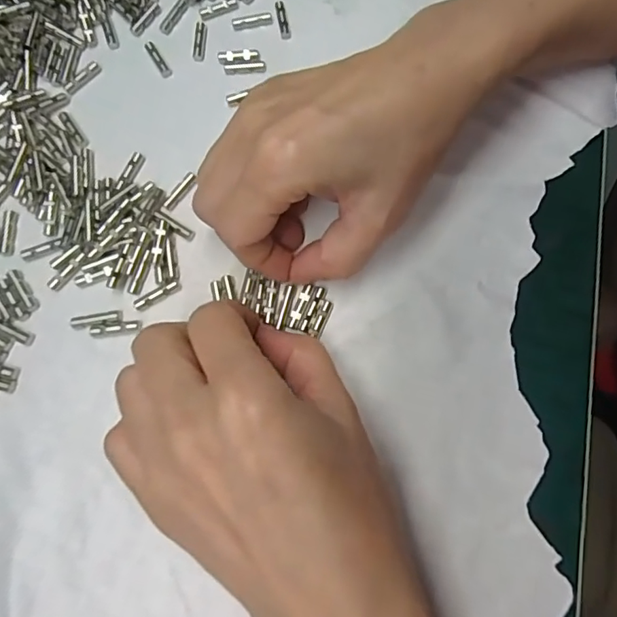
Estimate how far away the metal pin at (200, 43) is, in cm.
26.1
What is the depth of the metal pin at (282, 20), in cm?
26.5
